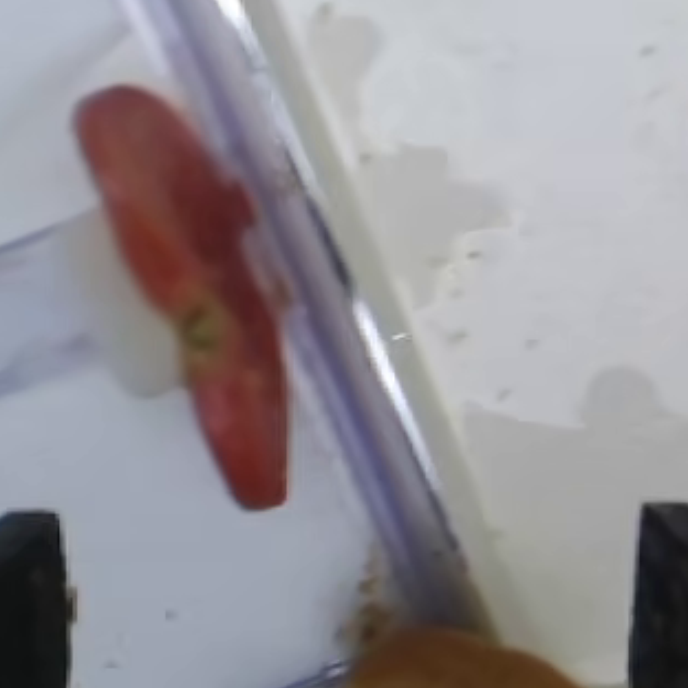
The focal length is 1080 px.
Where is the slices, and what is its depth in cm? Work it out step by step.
Pixel: (190, 301)
Endpoints: (133, 86), (281, 504)
Size in the image = √((281 − 133)² + (504 − 86)²) = 443 px
Physical size ≈ 9.1 cm
Distance from the camera = focal length × physical size ÷ size in the image = 1080 × 9.1 ÷ 443 = 22.2 cm
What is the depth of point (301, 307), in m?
0.266
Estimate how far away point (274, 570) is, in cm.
28.6
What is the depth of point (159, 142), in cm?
22.1
